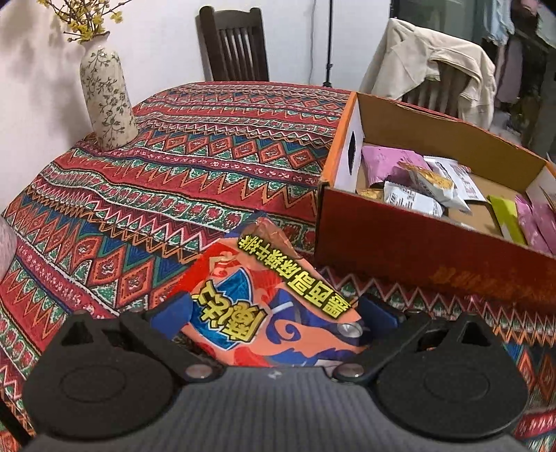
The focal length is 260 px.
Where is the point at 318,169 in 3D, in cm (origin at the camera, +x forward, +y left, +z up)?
(28.3, -4.8, 7.0)

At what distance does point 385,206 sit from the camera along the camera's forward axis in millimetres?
134

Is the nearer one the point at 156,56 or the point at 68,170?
the point at 68,170

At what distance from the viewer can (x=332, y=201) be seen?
147 millimetres

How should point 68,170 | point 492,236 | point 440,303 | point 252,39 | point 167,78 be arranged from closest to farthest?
1. point 492,236
2. point 440,303
3. point 68,170
4. point 167,78
5. point 252,39

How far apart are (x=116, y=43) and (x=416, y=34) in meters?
1.022

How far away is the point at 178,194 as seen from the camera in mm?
256

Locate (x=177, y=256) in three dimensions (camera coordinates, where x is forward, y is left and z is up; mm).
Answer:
(200, 80, -19)

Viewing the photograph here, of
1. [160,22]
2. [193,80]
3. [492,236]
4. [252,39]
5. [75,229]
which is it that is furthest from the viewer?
[252,39]

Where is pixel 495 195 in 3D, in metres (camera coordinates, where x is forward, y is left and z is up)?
(0.261, -0.303, 0.050)

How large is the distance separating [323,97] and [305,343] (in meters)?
0.490

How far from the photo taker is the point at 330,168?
154 millimetres

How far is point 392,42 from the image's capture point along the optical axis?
757 mm

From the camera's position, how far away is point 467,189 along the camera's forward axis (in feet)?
0.818

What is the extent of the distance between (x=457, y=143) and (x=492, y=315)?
0.778ft

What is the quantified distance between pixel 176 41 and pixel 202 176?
539 mm

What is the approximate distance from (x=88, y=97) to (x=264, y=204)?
0.328 metres

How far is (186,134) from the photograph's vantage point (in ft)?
1.168

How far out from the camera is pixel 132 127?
0.356 meters

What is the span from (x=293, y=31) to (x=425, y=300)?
1.488 meters

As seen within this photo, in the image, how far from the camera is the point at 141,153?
31.8 cm

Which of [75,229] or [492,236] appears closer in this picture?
[492,236]

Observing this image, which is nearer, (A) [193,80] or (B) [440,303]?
(B) [440,303]
